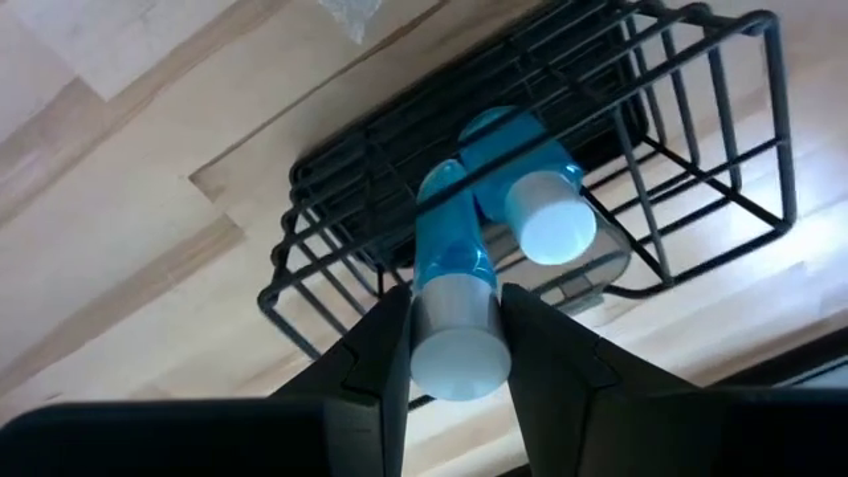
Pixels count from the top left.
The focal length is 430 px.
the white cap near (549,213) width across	2.4 centimeters.
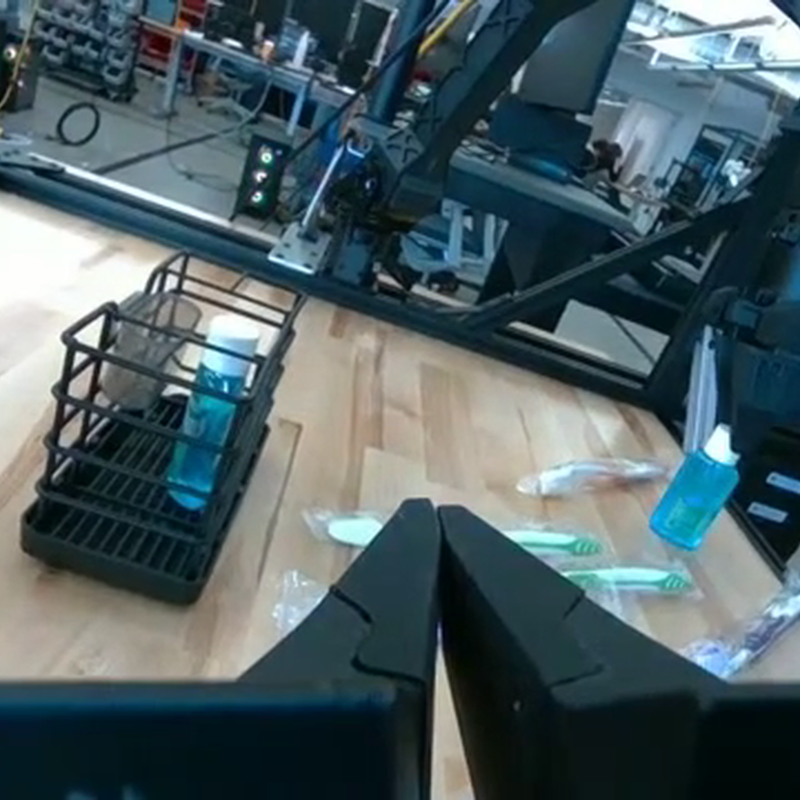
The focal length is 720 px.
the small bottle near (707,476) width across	3.8 centimeters.
